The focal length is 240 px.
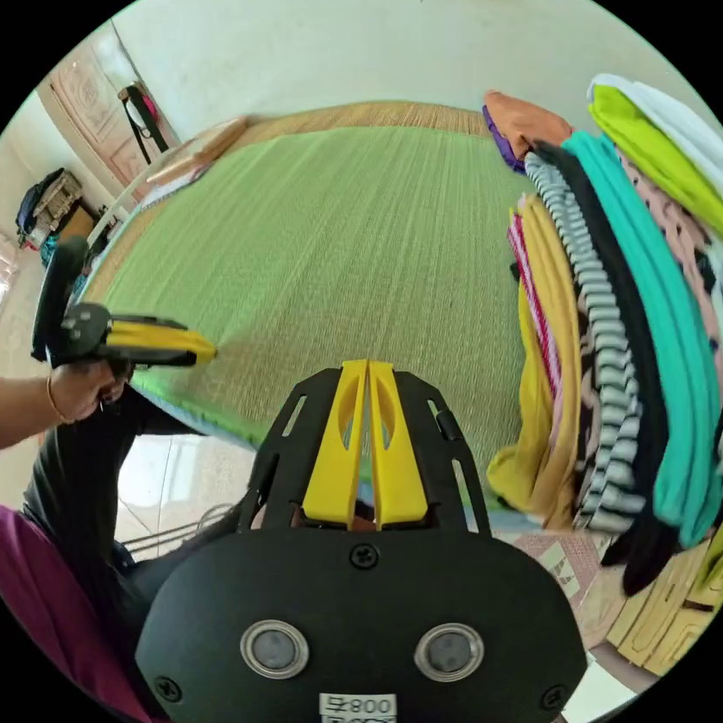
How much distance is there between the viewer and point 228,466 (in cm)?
85.6

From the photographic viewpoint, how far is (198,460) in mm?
882

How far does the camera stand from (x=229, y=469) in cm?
85.0

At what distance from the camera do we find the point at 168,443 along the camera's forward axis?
931 millimetres

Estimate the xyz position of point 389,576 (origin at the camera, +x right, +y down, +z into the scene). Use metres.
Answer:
(0.006, 0.046, 0.039)

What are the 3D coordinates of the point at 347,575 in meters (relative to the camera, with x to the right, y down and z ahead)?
(-0.003, 0.045, 0.040)

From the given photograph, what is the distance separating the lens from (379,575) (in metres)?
0.039

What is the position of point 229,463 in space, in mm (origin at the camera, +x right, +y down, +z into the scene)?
(-548, 414, 858)

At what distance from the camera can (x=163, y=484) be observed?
85.7cm

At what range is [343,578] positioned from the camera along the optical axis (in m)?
0.039

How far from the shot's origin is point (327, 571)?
40 millimetres

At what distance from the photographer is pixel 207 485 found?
0.838 m
